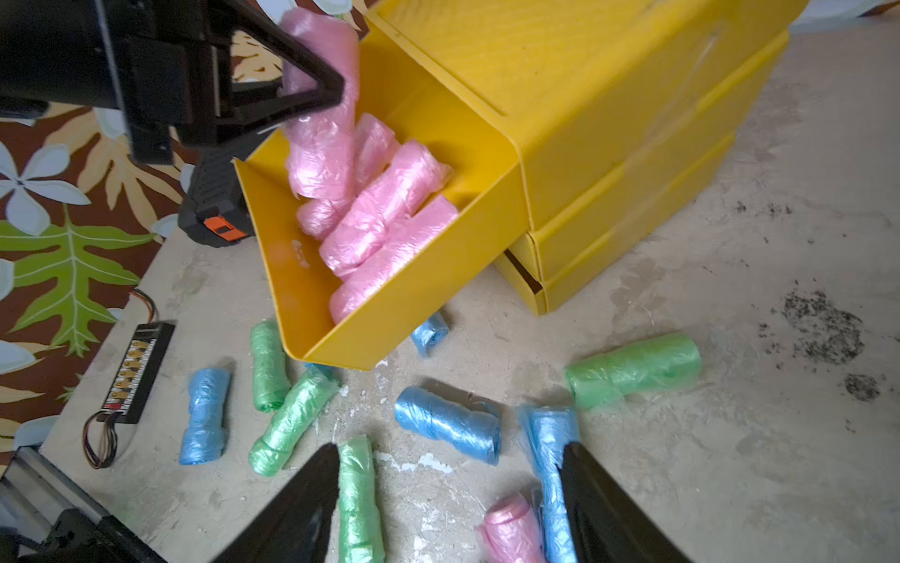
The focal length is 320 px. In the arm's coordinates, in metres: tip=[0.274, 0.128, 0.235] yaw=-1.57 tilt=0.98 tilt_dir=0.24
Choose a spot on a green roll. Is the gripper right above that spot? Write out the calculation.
Green roll: at (657, 364)
Spot straight below the gripper: (529, 458)
Offset right in the image: about 0.111 m
Offset up in the image: about 0.063 m
Image right, in the arm's axes = (cos(yaw), sin(yaw)) = (cos(-1.57), sin(-1.57)) = (0.001, -1.000)
Image up, in the arm's axes = (-sin(yaw), cos(yaw)) = (1.000, 0.001)
Move = offset right * image right + offset up * image up = 0.111 * (0.001, -1.000) + 0.063 * (1.000, 0.001) = (0.063, -0.111) m
Target = tip + move = (0.274, 0.128) + (0.063, -0.111) = (0.337, 0.017) m
Distance to move = sqrt(0.063^2 + (-0.111)^2) = 0.128 m
Lined up (within 0.02 m)? 0.128 >= 0.02, so no
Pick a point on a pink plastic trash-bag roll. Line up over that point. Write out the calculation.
Pink plastic trash-bag roll: at (420, 229)
Spot straight below the gripper: (529, 458)
Offset right in the image: about -0.033 m
Offset up in the image: about 0.113 m
Image right, in the arm's axes = (cos(yaw), sin(yaw)) = (cos(-1.57), sin(-1.57)) = (0.001, -1.000)
Image up, in the arm's axes = (-sin(yaw), cos(yaw)) = (1.000, 0.001)
Move = offset right * image right + offset up * image up = -0.033 * (0.001, -1.000) + 0.113 * (1.000, 0.001) = (0.113, 0.033) m
Target = tip + move = (0.274, 0.128) + (0.113, 0.033) = (0.387, 0.161) m
Distance to move = sqrt(0.113^2 + 0.033^2) = 0.118 m
Lined up to begin with (within 0.02 m)? 0.118 >= 0.02, so no
